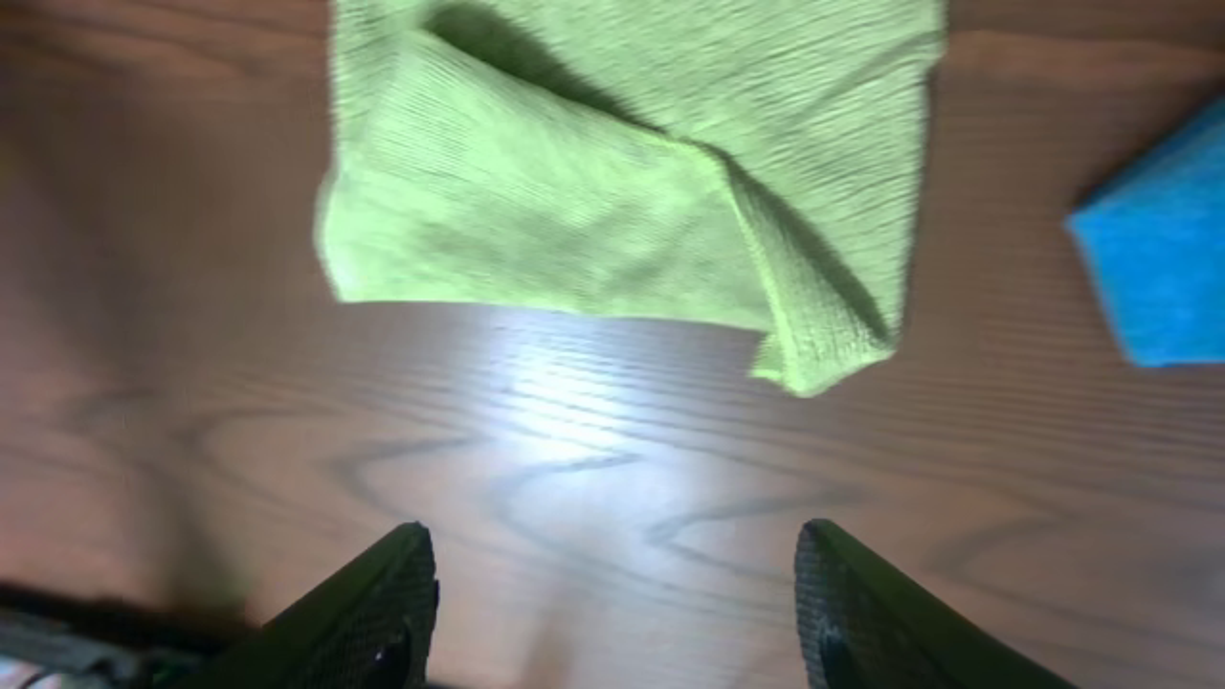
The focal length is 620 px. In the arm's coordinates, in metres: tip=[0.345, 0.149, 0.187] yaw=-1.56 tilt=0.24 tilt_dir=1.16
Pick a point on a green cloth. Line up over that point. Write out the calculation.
Green cloth: at (619, 155)
Where the gripper would land: (706, 281)
Offset right in the picture ≈ -0.035 m
Offset up in the picture ≈ 0.053 m
Picture right, in the arm's axes = (cos(yaw), sin(yaw)) = (cos(-1.56), sin(-1.56)) = (0.011, -1.000)
Picture up, in the arm's axes = (-sin(yaw), cos(yaw)) = (1.000, 0.011)
Move = offset right × picture right + offset up × picture up = -0.035 × (0.011, -1.000) + 0.053 × (1.000, 0.011) = (0.053, 0.036) m
Target = tip + move = (0.345, 0.149) + (0.053, 0.036) = (0.398, 0.185) m
Distance to move = √(0.053² + 0.036²) = 0.064 m
Already lined up (within 0.02 m)? 0.064 ≥ 0.02, so no
